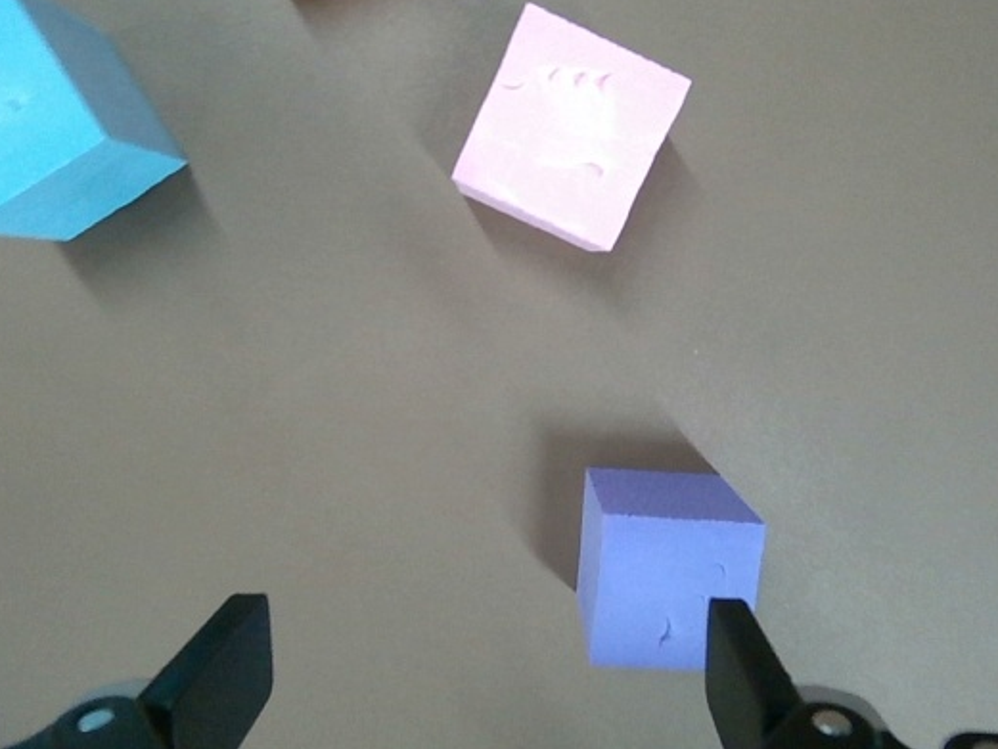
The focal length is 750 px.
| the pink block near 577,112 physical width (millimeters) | 58 |
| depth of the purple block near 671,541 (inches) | 10.5 |
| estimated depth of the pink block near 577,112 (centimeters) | 24.5 |
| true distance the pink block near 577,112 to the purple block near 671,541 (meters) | 0.153 |
